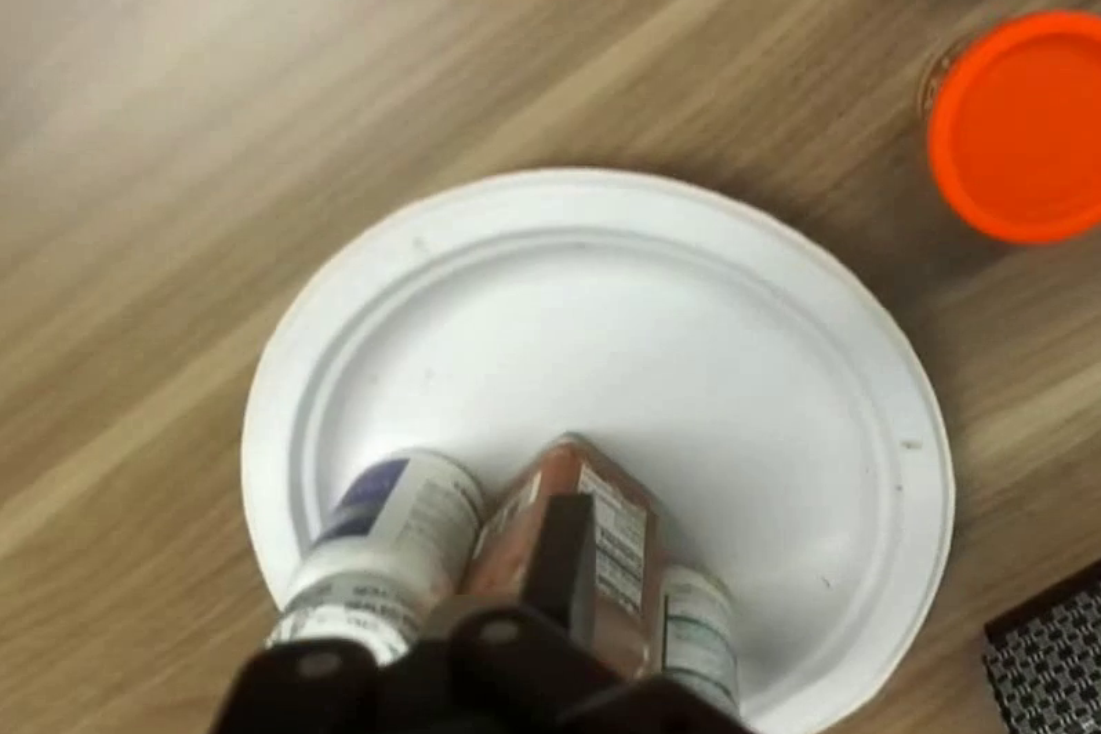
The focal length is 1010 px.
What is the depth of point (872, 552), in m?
0.324
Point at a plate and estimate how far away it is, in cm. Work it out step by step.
Location: (596, 304)
Edges: (274, 333), (950, 527)
Size in the image = sqrt((950 - 274)**2 + (527 - 333)**2) = 703 px
Real size ~ 20.8 cm
Depth = focal length * real size / size in the image = 1010 * 20.8 / 703 = 29.9 cm
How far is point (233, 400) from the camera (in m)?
0.321
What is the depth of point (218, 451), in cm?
32.8
